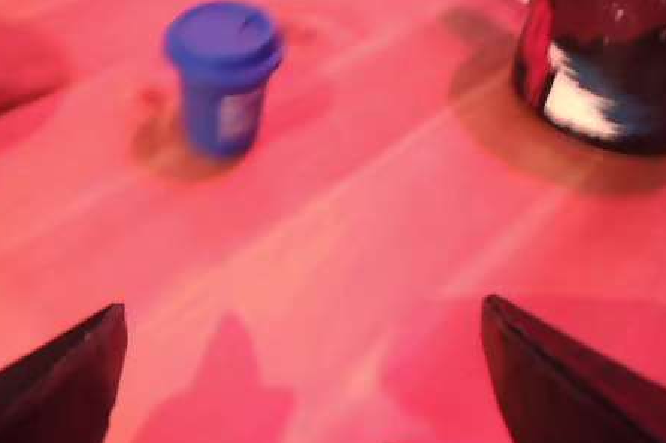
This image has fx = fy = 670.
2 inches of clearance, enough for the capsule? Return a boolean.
True

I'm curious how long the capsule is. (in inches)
Approximately 1.9 inches

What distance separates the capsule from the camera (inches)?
Approximately 7.4 inches

